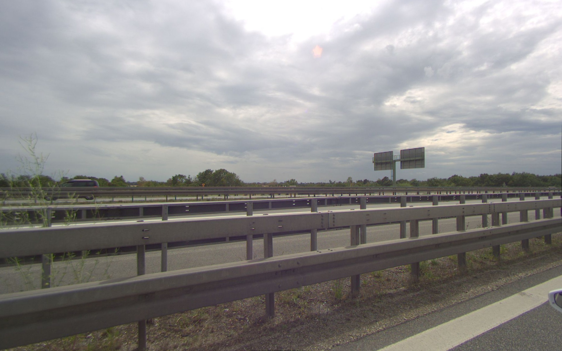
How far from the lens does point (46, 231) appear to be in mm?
7629

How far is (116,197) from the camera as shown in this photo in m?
20.5

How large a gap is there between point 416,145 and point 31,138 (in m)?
68.0

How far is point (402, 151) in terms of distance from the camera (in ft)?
217

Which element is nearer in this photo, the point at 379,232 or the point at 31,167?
the point at 31,167

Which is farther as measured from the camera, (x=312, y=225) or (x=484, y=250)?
(x=484, y=250)

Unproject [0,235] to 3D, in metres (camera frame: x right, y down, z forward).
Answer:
(-6.96, 1.38, 7.09)

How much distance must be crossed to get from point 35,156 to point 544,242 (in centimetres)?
1022

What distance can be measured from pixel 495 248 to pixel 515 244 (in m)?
1.66

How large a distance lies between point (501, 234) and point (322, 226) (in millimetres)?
4174

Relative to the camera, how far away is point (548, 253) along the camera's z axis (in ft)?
20.5

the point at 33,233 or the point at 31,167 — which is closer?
the point at 31,167

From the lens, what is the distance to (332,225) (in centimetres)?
357

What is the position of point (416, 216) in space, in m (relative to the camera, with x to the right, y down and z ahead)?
(2.04, 0.57, 4.39)

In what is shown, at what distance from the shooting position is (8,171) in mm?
2610

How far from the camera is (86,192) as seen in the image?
54.7 feet

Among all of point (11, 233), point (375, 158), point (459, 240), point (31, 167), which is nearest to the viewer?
point (31, 167)

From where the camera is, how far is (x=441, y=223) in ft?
34.3

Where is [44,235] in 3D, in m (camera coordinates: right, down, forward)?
(-6.08, 1.41, 7.35)

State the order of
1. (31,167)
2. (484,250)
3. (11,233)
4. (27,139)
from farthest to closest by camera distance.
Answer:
(11,233)
(484,250)
(27,139)
(31,167)

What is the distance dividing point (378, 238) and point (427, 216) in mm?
3095

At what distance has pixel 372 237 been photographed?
7721 millimetres

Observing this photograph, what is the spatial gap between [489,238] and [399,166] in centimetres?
6587
